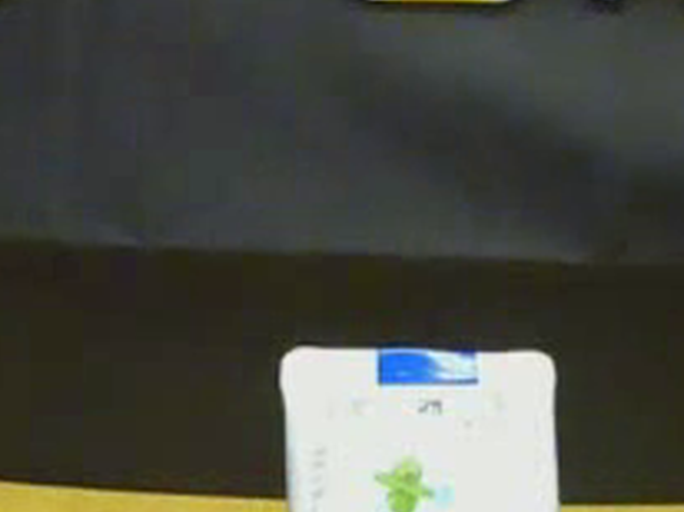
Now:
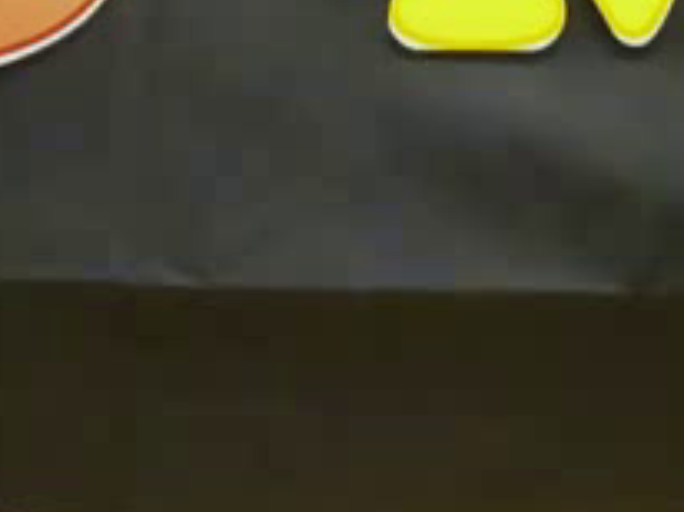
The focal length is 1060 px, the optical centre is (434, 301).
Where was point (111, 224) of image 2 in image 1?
[56, 181]
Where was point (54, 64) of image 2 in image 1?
[2, 15]
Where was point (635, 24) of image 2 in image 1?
out of view
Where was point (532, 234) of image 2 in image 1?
[492, 196]
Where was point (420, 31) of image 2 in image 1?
out of view
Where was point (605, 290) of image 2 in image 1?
[569, 258]
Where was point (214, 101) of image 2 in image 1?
[162, 54]
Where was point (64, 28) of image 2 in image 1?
out of view
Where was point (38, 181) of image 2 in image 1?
out of view
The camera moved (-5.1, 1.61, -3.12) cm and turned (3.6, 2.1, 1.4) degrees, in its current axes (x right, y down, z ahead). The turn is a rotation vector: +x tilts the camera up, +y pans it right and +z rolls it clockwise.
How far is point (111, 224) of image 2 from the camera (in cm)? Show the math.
Match in image 1: (56, 181)
Lens distortion: too large to triangulate
Depth by eye ≈ 62.4 cm
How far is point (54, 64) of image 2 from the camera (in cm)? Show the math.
Match in image 1: (2, 15)
Lens distortion: too large to triangulate
Depth by eye ≈ 61.5 cm
